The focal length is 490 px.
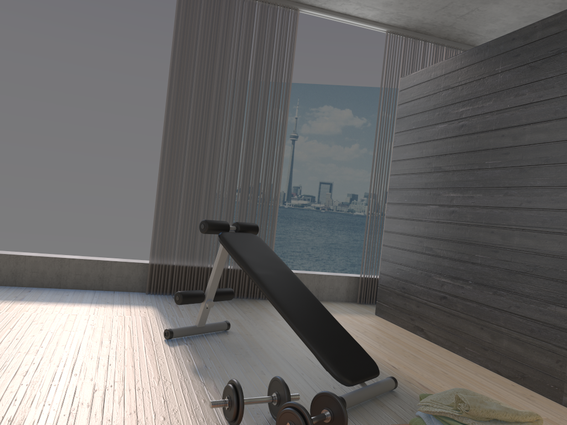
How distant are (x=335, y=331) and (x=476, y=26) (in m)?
3.53

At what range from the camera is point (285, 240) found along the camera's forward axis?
113ft

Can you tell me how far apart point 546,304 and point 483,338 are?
55cm

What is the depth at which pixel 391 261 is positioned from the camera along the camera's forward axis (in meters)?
4.26

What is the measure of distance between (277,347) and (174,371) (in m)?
0.80

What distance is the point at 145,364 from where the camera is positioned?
8.17 ft

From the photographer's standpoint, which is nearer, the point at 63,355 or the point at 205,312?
the point at 63,355

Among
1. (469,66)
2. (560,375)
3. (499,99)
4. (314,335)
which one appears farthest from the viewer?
(469,66)

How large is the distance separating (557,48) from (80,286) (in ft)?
12.7

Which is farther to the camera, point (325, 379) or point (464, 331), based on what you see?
point (464, 331)

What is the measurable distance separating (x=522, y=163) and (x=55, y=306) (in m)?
3.24

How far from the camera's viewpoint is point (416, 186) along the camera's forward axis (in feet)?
13.1

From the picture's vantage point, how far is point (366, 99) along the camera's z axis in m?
33.4

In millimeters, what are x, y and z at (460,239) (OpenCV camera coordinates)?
(1234, 191, 3414)

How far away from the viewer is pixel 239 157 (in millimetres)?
4478

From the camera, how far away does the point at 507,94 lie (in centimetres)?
313

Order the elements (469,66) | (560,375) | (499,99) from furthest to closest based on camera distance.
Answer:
(469,66)
(499,99)
(560,375)

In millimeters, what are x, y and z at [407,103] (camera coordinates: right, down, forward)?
(1076, -946, 4249)

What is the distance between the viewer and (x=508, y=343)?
2.92 metres

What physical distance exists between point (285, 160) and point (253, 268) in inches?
1261

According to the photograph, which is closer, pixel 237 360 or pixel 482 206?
pixel 237 360

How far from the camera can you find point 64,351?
8.40 ft

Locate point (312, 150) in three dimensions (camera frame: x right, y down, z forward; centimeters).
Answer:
(198, -433, 3411)
